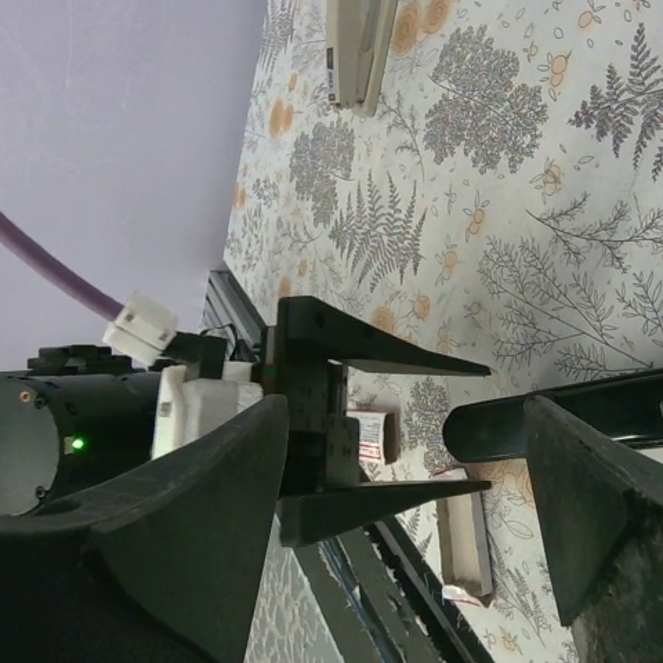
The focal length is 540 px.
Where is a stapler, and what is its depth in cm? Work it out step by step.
Location: (358, 24)
Endpoints: (328, 58), (386, 58)
Span in pixels = 386 − 328 = 58 px
Real span ≈ 4.7 cm
Distance = focal length × real span ÷ span in pixels = 540 × 4.7 ÷ 58 = 43.8 cm
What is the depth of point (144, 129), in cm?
73.5
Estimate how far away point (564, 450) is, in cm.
11.1
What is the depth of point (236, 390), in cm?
19.4
